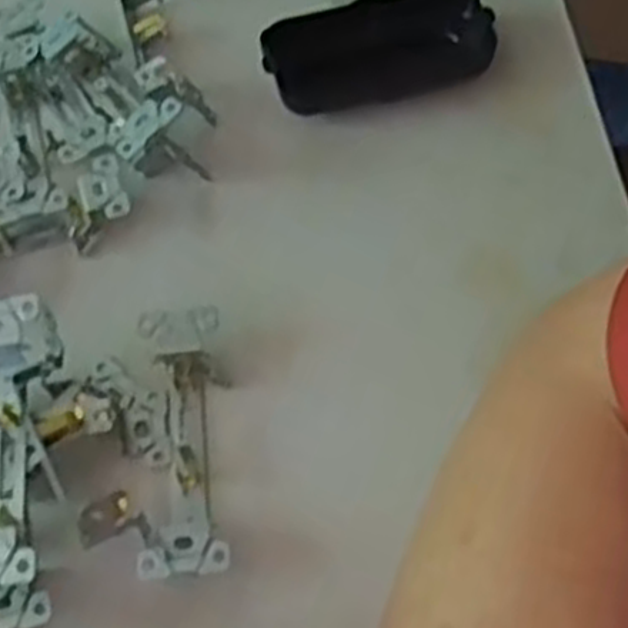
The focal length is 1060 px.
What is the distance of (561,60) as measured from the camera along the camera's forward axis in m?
0.508

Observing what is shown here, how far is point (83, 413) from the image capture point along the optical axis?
0.416 meters

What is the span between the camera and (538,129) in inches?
19.80

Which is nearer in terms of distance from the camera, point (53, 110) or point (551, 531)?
point (551, 531)

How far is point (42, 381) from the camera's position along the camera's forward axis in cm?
43.2

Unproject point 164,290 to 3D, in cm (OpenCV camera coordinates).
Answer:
(-6.4, -1.1, 46.4)

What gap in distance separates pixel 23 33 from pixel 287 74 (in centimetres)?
13.3

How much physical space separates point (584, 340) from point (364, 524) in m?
0.122

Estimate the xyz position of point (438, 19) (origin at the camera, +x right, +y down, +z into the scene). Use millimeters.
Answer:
(63, -148, 522)

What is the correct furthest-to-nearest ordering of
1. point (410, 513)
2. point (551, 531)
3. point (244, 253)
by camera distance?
point (244, 253)
point (410, 513)
point (551, 531)

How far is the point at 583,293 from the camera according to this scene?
382 mm

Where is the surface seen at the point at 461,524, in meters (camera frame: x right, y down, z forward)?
(0.049, 0.068, 0.359)

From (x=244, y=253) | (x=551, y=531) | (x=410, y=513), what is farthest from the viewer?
(x=244, y=253)

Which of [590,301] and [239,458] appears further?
[239,458]

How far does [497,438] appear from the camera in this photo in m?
0.364

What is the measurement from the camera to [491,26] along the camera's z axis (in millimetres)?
506

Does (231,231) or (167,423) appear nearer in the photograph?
(167,423)

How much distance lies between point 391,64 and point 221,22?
0.094 metres

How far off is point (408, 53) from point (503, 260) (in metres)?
0.116

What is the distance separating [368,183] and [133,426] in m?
0.154

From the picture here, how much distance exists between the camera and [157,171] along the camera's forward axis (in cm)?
49.3

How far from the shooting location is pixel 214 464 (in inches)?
17.05
